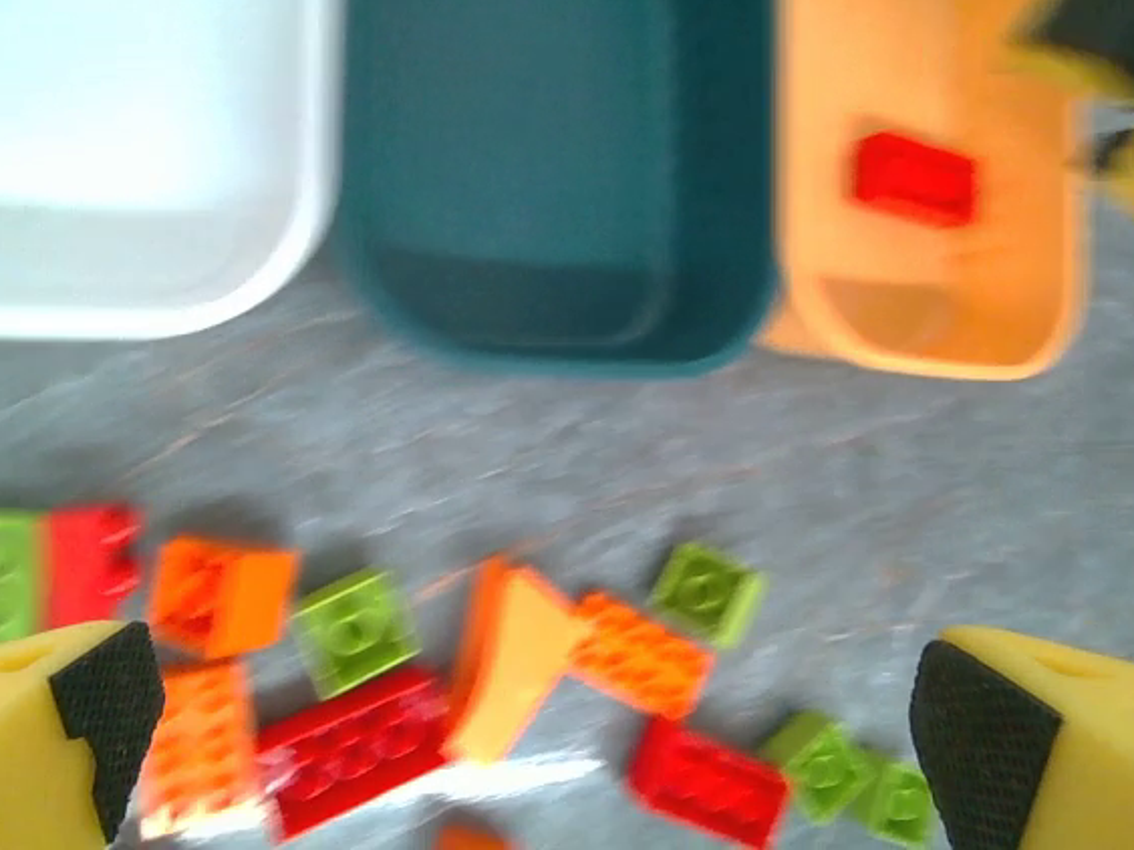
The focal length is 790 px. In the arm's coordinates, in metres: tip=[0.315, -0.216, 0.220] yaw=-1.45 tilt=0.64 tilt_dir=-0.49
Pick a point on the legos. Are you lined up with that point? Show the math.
Legos: at (343, 754)
Going straight down, the gripper lands at: (316, 500)
Gap right in the image: about 0.008 m
Gap up in the image: about -0.086 m
Image right, in the arm's axes = (cos(yaw), sin(yaw)) = (cos(-1.45), sin(-1.45)) = (0.121, -0.993)
Image up, in the arm's axes = (-sin(yaw), cos(yaw)) = (0.993, 0.121)
Move = gap right * image right + gap up * image up = 0.008 * (0.121, -0.993) + (-0.086) * (0.993, 0.121) = (-0.084, -0.018) m
Target = tip + move = (0.315, -0.216) + (-0.084, -0.018) = (0.231, -0.234) m
Distance to move = sqrt((-0.084)^2 + (-0.018)^2) = 0.086 m
Lined up (within 0.02 m)? 0.086 >= 0.02, so no
